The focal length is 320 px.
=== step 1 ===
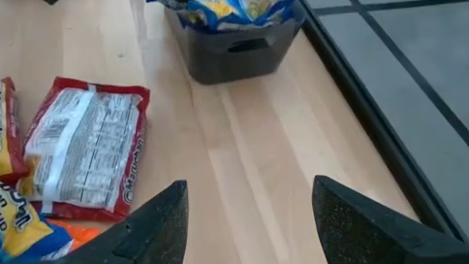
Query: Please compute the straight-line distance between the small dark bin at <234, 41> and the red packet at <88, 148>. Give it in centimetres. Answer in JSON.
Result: {"estimate_cm": 18.4}
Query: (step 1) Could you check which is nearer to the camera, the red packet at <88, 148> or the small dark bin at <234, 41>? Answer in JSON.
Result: {"estimate": "red packet"}
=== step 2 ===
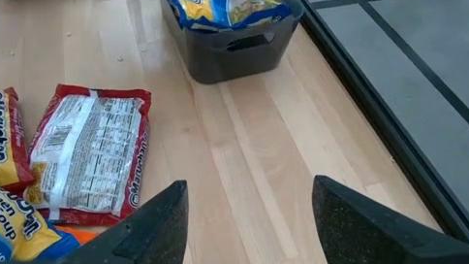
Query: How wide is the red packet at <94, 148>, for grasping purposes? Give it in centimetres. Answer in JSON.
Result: {"estimate_cm": 10.7}
